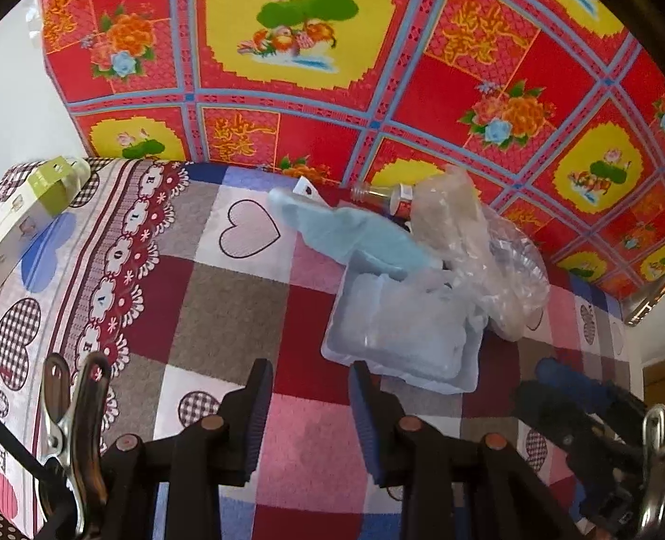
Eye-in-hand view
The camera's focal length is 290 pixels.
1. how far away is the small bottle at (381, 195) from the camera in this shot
25.3 centimetres
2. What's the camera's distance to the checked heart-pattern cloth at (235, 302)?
19.3 centimetres
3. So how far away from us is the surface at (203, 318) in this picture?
18.2 centimetres
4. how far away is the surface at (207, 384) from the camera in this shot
16.4 centimetres
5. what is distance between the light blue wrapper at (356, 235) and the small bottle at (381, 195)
8.4 centimetres
